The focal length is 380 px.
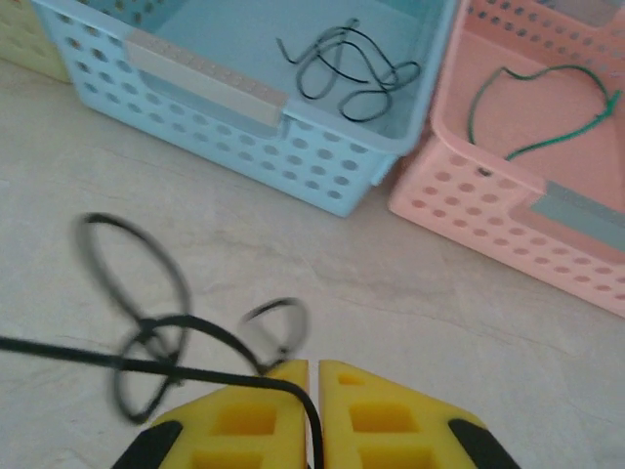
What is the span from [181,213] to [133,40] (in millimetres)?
95

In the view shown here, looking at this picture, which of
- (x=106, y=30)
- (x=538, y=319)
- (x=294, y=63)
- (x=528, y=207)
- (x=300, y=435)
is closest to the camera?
(x=300, y=435)

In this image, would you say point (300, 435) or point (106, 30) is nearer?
point (300, 435)

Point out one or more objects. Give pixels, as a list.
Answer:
- black cable [347, 73]
- dark green cable [556, 141]

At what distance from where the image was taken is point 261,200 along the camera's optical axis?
0.813 feet

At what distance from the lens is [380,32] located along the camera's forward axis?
1.185 ft

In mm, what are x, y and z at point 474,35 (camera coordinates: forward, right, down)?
(396, 173, -208)

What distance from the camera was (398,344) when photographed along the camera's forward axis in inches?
8.72

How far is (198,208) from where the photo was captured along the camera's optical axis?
23.5 centimetres

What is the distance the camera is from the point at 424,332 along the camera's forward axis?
0.751ft

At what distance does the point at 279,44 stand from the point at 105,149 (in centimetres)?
17.0

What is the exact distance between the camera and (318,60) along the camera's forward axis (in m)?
0.32

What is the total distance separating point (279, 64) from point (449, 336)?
0.789 feet

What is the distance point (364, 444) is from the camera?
5.9 centimetres

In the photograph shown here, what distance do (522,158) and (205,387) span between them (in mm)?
301

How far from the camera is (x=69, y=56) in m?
0.21

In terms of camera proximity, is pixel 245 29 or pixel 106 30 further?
pixel 245 29

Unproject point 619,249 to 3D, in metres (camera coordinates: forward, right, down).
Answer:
(0.198, 0.162, 0.007)
